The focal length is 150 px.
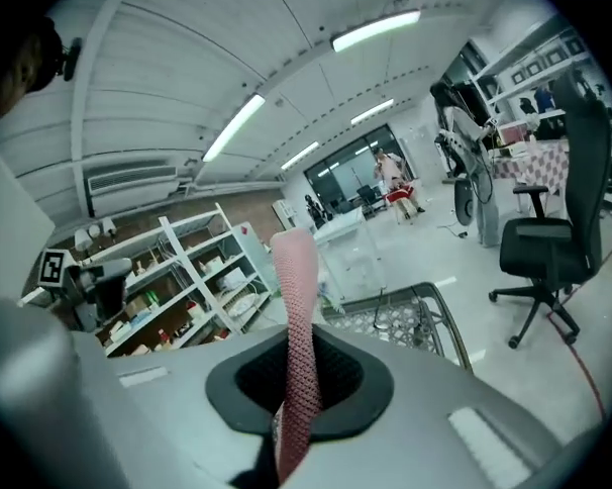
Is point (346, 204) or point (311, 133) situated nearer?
point (311, 133)

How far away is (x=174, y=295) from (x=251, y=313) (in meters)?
1.268

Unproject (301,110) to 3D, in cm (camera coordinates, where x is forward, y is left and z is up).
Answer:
(241.9, 8.3, 260.6)

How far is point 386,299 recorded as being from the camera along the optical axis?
1.654ft

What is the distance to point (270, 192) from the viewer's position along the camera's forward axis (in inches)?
206.04

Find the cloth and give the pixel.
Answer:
(297, 338)

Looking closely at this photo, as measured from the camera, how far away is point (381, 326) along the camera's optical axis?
42.5 cm

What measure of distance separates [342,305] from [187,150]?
114.32 inches

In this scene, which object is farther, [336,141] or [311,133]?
[336,141]

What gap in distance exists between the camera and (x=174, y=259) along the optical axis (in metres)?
1.545

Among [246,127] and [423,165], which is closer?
[246,127]

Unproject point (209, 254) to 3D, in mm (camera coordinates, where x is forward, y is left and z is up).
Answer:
(2588, 1818, -176)

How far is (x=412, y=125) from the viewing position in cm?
337.1

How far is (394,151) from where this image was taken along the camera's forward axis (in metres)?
3.988

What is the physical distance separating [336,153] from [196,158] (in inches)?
161.84

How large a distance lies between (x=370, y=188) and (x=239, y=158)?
372.3cm

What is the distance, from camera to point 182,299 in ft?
6.198

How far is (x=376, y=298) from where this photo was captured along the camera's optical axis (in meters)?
0.531
